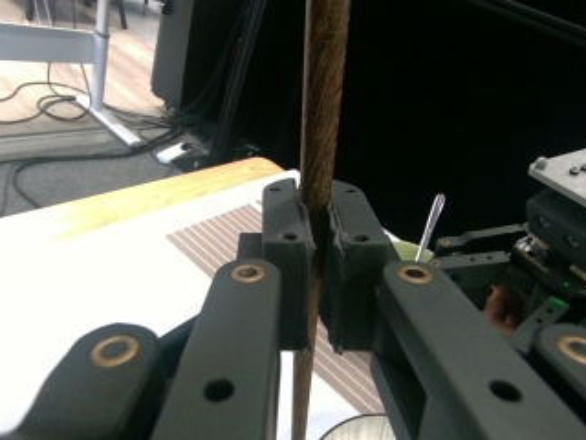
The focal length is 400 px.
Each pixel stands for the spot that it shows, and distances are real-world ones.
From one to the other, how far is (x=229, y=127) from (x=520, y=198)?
114.8 cm

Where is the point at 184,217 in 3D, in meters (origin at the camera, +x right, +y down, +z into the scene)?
(-0.136, -0.003, 0.492)

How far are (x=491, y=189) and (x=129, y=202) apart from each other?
1.11m

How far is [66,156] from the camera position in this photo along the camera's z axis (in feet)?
5.25

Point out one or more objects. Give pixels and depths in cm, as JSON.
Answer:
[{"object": "chopstick", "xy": [321, 101], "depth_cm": 8.9}]

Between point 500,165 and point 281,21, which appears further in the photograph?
point 281,21

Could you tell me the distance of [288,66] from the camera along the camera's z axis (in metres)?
1.61

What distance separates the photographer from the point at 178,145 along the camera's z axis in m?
1.96

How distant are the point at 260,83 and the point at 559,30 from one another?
3.509 feet

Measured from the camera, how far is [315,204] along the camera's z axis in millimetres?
101

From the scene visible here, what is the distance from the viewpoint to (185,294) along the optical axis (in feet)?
1.29

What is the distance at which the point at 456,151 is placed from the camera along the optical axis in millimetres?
1280

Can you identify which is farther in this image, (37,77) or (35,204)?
(37,77)

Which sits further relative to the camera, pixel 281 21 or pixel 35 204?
pixel 281 21

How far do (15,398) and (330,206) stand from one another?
11.42 inches

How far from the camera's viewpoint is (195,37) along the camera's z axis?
1.67 meters

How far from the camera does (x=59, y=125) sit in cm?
178.0

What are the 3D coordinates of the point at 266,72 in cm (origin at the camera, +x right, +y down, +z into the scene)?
(-11.4, -62.6, 168.0)
